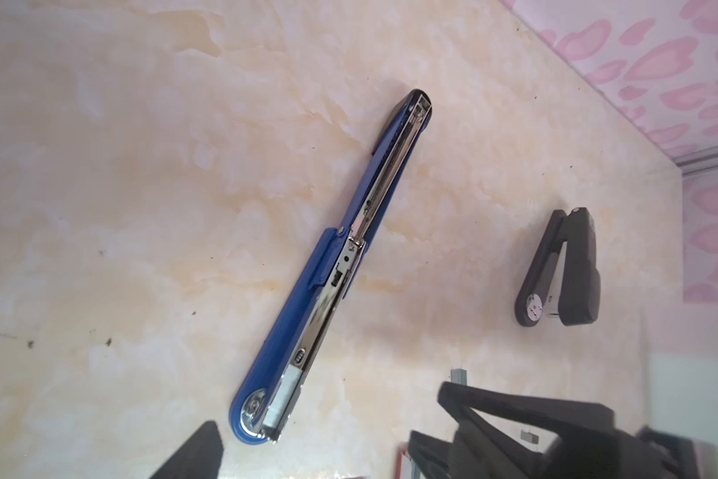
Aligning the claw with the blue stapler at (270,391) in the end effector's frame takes 39 mm left and 61 mm down.
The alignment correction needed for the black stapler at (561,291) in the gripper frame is 238 mm right and 72 mm down.
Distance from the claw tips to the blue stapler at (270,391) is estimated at 103 mm.
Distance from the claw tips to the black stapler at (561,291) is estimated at 321 mm.
